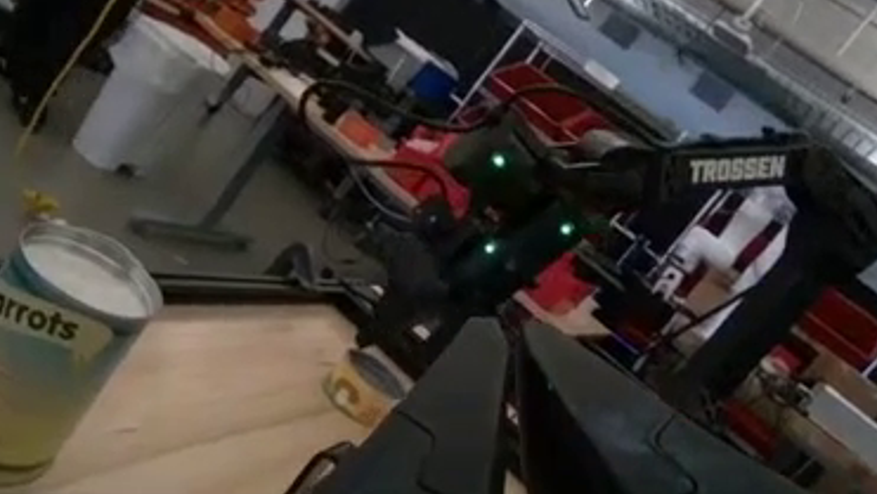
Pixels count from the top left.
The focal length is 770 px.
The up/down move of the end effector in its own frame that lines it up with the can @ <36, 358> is 10.6 cm down.
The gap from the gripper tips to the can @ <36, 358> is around 28.4 cm.
